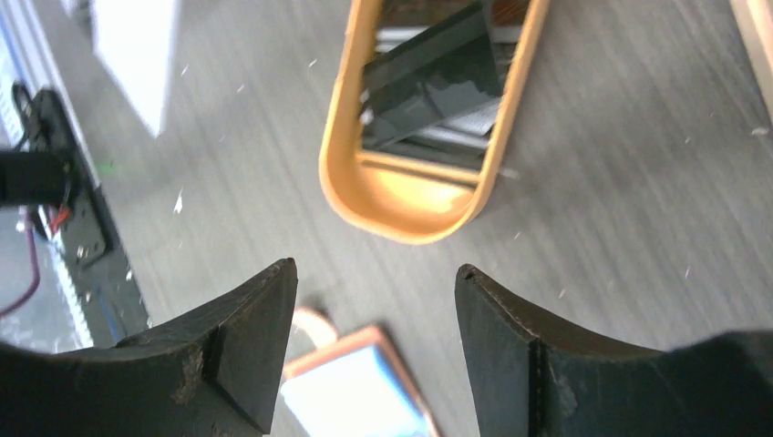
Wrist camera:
Q: How much approach distance remains between the fingertips and the salmon-brown card holder at (355,391)? Reply in plain English.
A: About 11 millimeters, forward only.
Q: In this image, is the held card at (132,55) less than 600 millimeters from the tips of the fingers? (yes/no)
A: Yes
Q: how far is the hand from the tray at (415,218) at the finger tips
Reply in plain English.
A: Roughly 115 millimeters.
Q: What is the lateral distance, with direction, from the gripper tips to the salmon-brown card holder at (355,391)? Reply in plain English.
A: About 16 millimeters left, I think.
